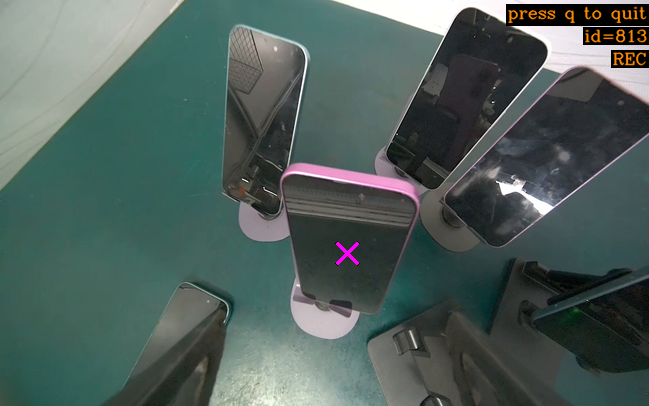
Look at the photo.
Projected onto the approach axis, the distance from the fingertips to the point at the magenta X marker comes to 5.0 cm.
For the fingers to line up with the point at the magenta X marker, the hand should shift 0.9 cm right.
